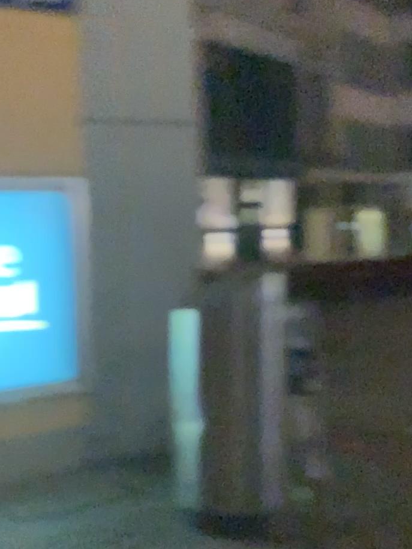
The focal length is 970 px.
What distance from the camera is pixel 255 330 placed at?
4.63 m

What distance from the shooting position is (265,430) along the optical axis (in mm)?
4707

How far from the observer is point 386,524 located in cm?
470

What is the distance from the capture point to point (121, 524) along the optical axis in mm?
4716

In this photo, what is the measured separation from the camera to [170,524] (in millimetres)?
4726

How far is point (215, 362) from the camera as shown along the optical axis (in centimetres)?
458
